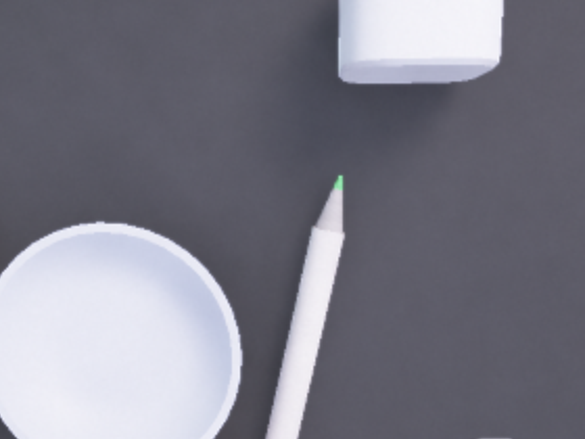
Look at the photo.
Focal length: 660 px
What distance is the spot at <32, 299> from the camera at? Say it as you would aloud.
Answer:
Twenty-three centimetres
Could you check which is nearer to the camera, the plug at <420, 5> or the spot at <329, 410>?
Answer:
The plug at <420, 5>
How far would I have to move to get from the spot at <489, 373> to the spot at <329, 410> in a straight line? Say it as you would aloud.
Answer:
Six centimetres
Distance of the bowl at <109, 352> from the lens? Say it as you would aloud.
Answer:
Twenty-four centimetres
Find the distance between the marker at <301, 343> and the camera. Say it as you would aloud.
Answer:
Twenty-three centimetres
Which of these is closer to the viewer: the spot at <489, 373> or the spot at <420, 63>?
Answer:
The spot at <420, 63>
